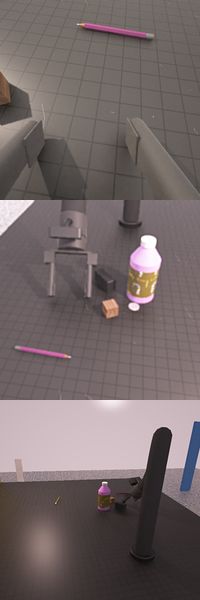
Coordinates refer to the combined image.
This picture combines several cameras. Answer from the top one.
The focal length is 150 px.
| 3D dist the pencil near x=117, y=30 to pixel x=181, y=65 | 101 millimeters. |
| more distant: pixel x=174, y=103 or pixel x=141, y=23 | Pixel x=141, y=23. |
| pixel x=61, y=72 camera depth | 179 millimeters. |
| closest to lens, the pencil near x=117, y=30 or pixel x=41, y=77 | Pixel x=41, y=77. |
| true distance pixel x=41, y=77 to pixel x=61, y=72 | 24 millimeters. |
